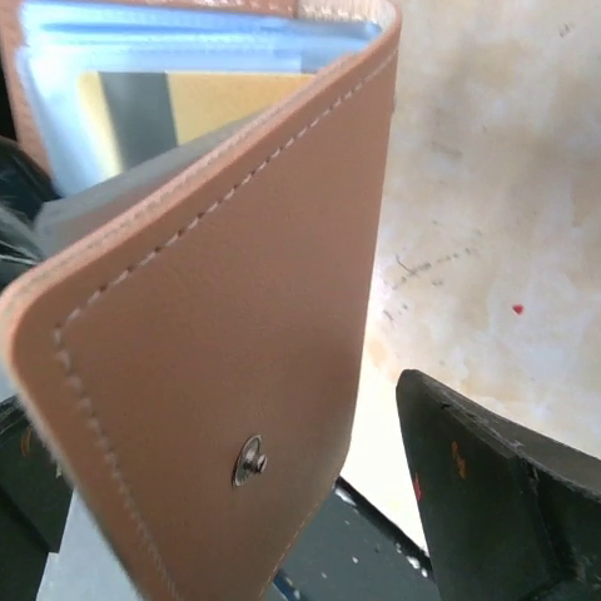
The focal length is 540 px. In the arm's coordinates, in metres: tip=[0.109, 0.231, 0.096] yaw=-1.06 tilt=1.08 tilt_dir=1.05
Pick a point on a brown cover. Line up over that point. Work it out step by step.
Brown cover: pixel (177, 334)
Where the gripper would land: (394, 356)
Gap right in the image: about 0.051 m, after correcting for the viewing angle (in raw pixels, the point is left of the landing spot)
Gap up in the image: about 0.017 m
Image right, in the arm's axes = (cos(yaw), sin(yaw)) = (cos(-1.06), sin(-1.06)) = (0.489, -0.872)
Image up, in the arm's axes = (-sin(yaw), cos(yaw)) = (0.872, 0.489)
Move = gap right * image right + gap up * image up = 0.051 * (0.489, -0.872) + 0.017 * (0.872, 0.489) = (0.040, -0.036) m
New position = tip + move = (0.109, 0.231) + (0.040, -0.036) = (0.149, 0.195) m
Length of the move = sqrt(0.040^2 + (-0.036)^2) = 0.054 m
Lined up already (within 0.02 m)? 0.054 >= 0.02, so no
